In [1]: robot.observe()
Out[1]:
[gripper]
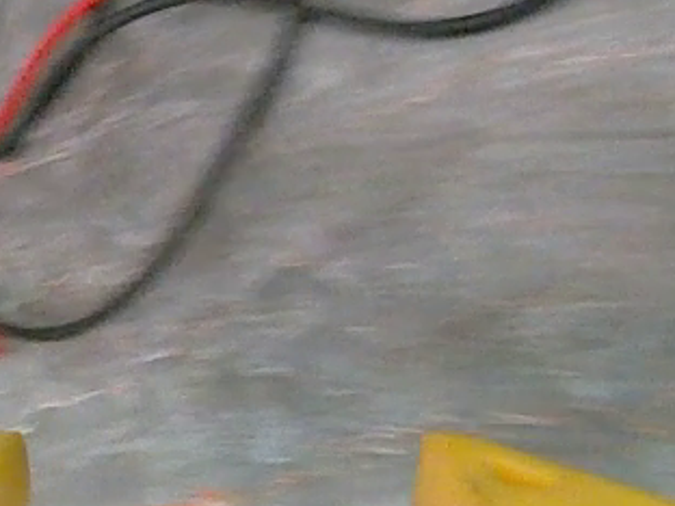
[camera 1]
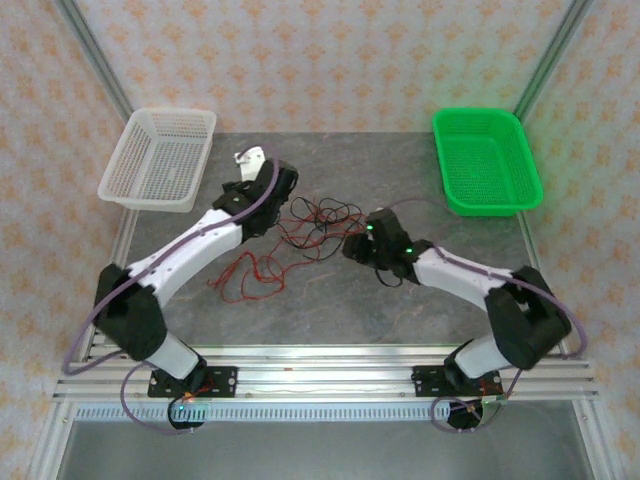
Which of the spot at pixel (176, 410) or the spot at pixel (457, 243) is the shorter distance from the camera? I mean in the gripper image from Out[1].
the spot at pixel (457, 243)
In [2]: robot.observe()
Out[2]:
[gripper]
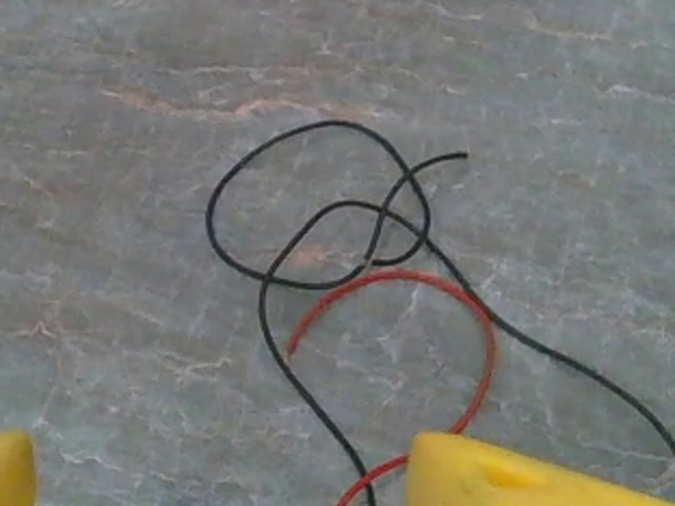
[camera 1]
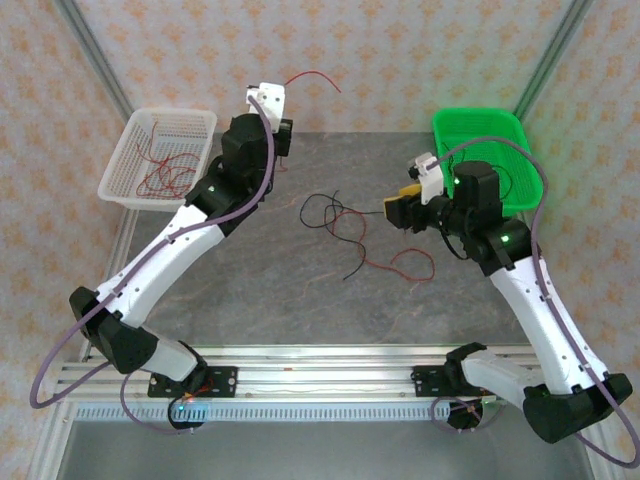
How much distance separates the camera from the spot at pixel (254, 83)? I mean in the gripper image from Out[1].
approx. 17.0 cm
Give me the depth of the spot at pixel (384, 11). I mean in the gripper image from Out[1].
approx. 15.8 cm
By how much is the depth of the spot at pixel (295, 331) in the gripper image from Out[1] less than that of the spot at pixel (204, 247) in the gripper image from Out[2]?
30.5 cm
